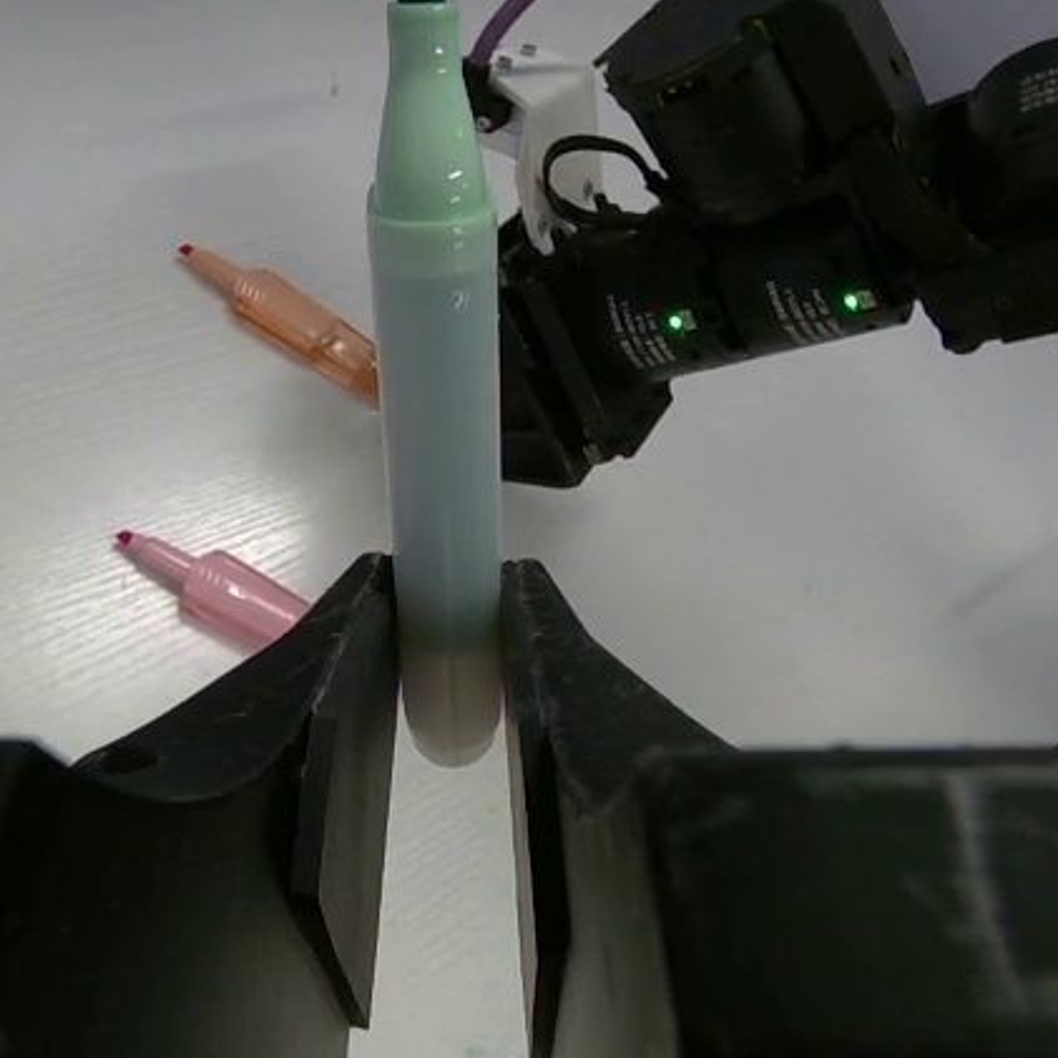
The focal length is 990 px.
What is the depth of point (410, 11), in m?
0.10
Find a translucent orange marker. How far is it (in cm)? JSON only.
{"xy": [267, 302], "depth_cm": 44.6}
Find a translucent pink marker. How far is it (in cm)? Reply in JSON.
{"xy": [227, 594], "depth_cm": 38.0}
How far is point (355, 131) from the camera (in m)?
0.53
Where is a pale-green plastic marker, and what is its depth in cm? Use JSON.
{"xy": [428, 209], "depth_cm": 10.7}
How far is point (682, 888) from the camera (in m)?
0.03
